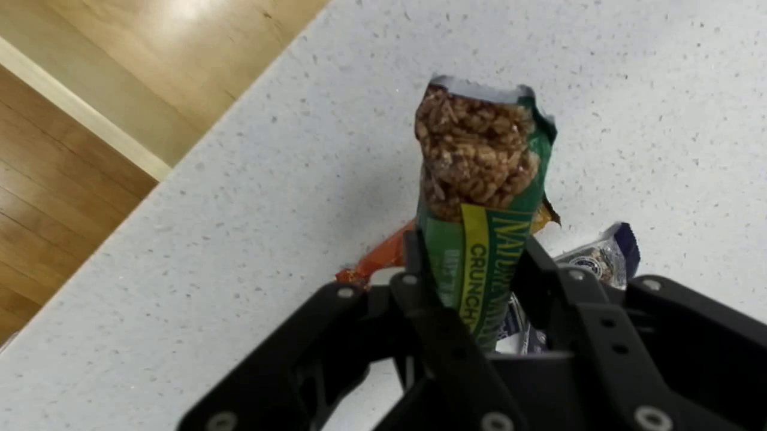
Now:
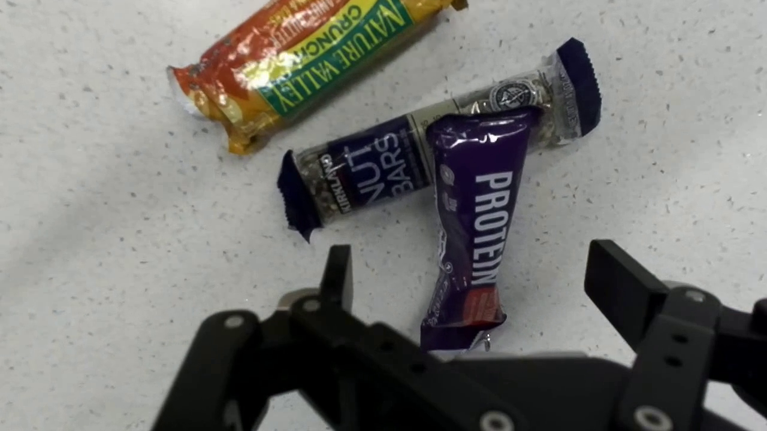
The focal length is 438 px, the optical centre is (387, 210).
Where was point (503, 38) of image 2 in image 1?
[571, 223]
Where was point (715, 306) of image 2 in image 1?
on the gripper
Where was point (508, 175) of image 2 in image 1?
hidden
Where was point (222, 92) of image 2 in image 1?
hidden
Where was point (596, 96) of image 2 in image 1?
[637, 257]
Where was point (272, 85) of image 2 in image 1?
hidden
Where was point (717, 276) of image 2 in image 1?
hidden
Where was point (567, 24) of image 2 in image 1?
[616, 210]
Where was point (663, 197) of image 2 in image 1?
hidden
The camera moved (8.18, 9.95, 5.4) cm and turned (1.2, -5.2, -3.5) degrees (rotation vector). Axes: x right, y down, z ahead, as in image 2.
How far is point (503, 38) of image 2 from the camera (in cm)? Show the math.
Match in image 1: (571, 223)
Lens distortion: small
With the camera's turn undone = (571, 223) rotated by (-1.2, 5.2, 3.5) degrees = (618, 246)
Shift in y = 246 - 38 = 208 px
Pixels from centre = 246 - 210 = 36 px
Depth = (focal length * move down - pixels from centre * move ahead) / shift = (438 * 9.95 - 36 * 5.4) / 208 = (4358.1 - 194.4) / 208 = 4163.7 / 208 = 20.0 cm
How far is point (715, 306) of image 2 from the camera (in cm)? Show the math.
Match in image 1: it moves with the camera, so can't triangulate
Estimated depth: about 10.8 cm
